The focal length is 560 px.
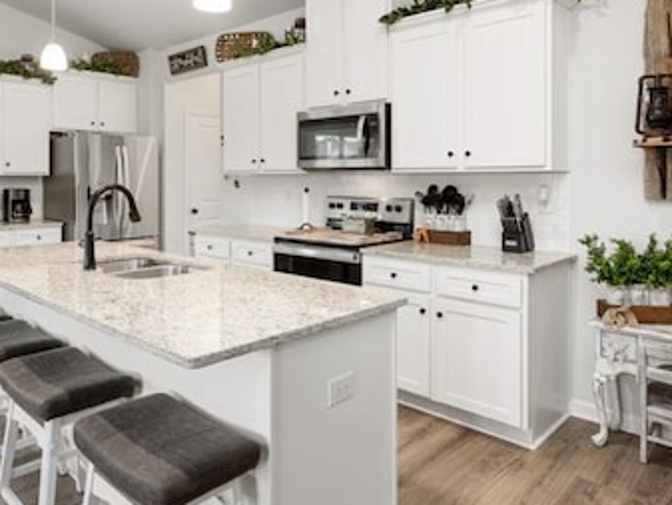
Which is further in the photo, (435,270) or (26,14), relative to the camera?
(26,14)

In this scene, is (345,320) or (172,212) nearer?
(345,320)

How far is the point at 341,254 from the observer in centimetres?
351

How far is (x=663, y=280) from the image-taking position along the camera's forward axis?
9.21 ft

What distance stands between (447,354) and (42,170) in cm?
431

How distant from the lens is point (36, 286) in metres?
2.15

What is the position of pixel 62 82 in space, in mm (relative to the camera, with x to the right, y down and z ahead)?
(-2756, -1710, 5314)

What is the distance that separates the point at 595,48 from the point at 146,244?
4309 millimetres

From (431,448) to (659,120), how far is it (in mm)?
1922

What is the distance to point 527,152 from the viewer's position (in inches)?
120

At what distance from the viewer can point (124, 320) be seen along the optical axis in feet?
5.45

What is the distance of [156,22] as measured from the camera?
504 cm

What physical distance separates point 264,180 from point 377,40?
1.85 meters

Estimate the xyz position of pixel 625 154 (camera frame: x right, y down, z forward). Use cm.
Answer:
(152, -53, 304)

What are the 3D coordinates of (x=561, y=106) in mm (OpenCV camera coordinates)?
(1222, -806, 3075)

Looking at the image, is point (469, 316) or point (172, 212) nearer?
point (469, 316)

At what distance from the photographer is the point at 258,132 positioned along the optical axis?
14.7 ft

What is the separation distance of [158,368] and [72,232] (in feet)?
12.6

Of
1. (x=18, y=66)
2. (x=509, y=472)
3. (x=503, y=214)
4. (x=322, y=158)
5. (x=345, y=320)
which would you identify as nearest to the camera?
(x=345, y=320)

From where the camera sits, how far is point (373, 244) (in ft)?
11.5

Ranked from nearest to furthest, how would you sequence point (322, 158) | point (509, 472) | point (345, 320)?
point (345, 320) < point (509, 472) < point (322, 158)

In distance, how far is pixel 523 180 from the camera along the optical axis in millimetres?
3394

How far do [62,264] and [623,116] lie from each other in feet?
9.73
